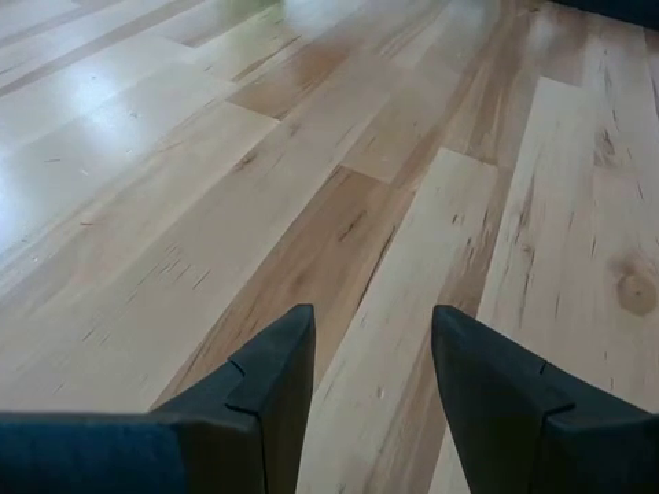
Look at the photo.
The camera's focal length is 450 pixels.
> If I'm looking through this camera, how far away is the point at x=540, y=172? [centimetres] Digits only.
25.5
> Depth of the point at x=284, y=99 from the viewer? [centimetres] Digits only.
27.5
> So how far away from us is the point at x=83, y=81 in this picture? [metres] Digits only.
0.262
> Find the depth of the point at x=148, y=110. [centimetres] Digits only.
25.0
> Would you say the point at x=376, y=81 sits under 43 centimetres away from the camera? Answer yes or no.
Yes
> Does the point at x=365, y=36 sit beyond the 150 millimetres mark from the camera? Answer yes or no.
Yes
